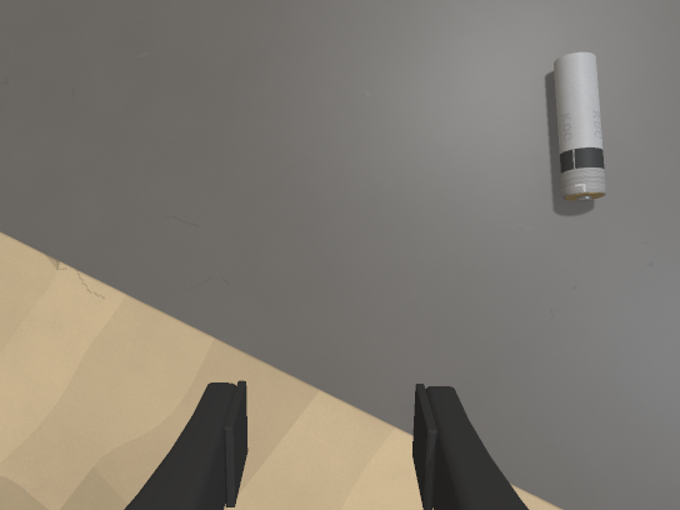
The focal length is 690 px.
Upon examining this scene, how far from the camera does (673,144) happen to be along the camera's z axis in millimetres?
250

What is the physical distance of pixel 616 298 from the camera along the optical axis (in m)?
0.244

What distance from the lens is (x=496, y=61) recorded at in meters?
0.256

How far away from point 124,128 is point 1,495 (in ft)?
0.461

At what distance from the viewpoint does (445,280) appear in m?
0.247

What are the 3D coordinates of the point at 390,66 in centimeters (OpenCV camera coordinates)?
(1.9, -7.0, 25.7)

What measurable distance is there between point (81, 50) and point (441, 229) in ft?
0.501

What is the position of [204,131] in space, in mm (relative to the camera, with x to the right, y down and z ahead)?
(-51, -46, 257)

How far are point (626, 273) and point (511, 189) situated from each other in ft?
0.163

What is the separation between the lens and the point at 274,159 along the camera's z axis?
0.254 metres

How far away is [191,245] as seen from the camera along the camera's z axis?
25.2 cm

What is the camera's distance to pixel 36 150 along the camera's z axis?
0.847ft

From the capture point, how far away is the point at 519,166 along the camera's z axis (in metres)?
0.251

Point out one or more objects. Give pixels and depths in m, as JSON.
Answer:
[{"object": "battery", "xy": [579, 128], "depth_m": 0.238}]

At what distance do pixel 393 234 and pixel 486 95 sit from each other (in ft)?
0.204
